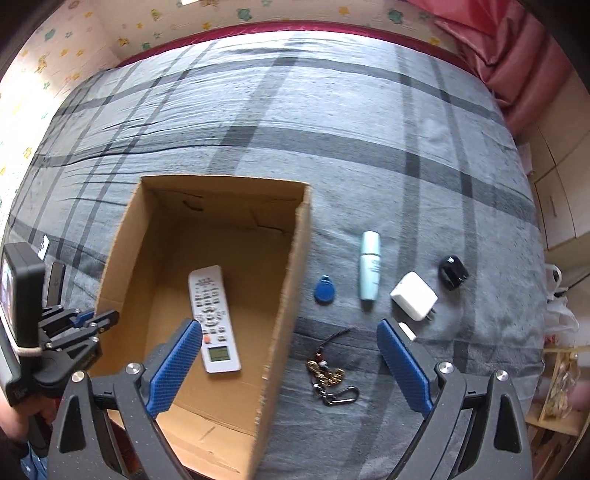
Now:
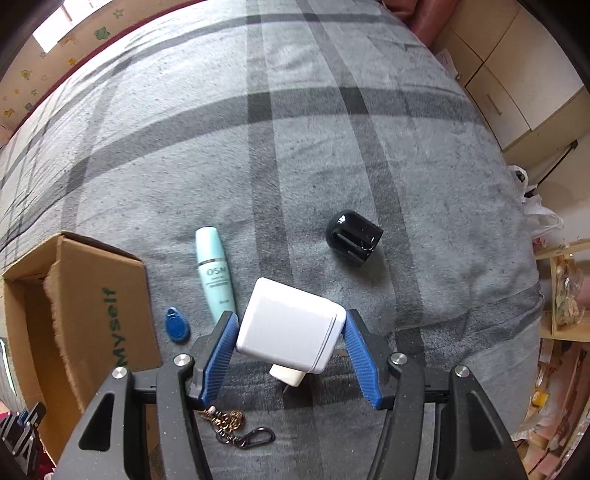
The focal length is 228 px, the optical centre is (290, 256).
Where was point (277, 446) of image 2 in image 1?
[356, 406]
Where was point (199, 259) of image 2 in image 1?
[364, 250]
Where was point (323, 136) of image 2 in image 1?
[446, 203]
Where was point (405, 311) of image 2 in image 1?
[465, 327]
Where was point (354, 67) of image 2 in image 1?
[470, 158]
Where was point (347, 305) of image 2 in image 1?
[437, 312]
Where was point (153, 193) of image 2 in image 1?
[329, 189]
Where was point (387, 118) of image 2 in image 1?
[481, 205]
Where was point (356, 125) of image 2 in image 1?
[464, 204]
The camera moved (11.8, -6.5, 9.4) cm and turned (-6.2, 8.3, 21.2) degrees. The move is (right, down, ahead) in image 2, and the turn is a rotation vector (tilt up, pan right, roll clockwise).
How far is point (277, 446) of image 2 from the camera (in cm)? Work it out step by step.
In image 1: (356, 406)
Lens distortion: too large to triangulate
Depth ≈ 16.9 cm
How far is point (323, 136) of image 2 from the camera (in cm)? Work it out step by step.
In image 1: (446, 203)
Lens distortion: too large to triangulate
Depth ≈ 21.6 cm
